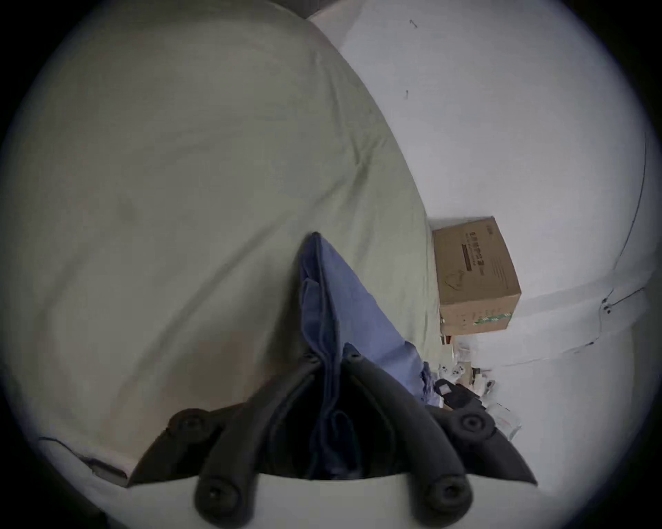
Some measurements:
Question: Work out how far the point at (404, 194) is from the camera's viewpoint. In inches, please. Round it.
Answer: 24

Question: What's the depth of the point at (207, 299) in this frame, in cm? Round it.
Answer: 8

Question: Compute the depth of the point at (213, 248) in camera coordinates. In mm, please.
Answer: 91

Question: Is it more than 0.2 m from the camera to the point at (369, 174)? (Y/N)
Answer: Y

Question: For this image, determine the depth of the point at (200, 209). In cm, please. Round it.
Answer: 9

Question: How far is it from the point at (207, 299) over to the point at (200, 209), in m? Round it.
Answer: 0.05

